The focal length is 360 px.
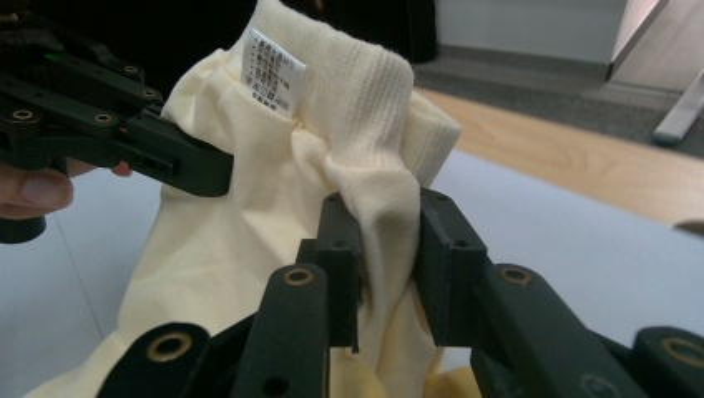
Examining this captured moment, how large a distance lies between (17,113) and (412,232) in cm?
13.5

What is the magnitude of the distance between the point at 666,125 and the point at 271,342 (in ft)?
4.86

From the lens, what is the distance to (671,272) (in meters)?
0.20

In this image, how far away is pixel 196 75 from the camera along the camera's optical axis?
0.13m

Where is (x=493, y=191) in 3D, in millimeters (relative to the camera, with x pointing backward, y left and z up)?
(-272, -108, 5)

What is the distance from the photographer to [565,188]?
0.940 ft

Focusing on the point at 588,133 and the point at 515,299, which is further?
the point at 588,133

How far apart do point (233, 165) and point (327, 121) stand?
0.168ft

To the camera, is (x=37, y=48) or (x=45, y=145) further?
(x=37, y=48)

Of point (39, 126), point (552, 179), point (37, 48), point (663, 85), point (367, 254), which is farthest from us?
point (663, 85)

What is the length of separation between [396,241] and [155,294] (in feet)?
0.36

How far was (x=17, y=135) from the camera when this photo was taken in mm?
118

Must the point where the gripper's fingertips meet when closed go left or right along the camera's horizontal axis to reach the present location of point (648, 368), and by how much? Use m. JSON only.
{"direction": "right", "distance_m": 0.037}

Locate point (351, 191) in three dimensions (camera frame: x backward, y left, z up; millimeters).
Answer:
(-90, 0, 2)

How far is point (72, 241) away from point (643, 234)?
46.5 centimetres

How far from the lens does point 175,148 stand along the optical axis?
13.6 cm

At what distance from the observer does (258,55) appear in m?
0.10

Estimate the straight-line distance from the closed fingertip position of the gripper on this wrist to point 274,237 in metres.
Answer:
0.03

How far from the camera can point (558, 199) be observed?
0.25 m

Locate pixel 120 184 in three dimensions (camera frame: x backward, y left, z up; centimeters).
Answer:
(-39.4, 25.4, 1.5)

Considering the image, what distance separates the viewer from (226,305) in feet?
0.42

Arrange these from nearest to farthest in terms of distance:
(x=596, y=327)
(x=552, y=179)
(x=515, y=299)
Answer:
(x=515, y=299) < (x=596, y=327) < (x=552, y=179)

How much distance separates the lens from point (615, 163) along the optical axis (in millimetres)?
293

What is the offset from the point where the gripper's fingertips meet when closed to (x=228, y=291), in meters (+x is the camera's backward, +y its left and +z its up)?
(-0.022, 0.055, -0.028)

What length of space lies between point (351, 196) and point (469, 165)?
0.23 meters

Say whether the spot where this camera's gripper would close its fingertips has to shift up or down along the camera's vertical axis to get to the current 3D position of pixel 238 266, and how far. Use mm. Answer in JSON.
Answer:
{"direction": "down", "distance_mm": 20}
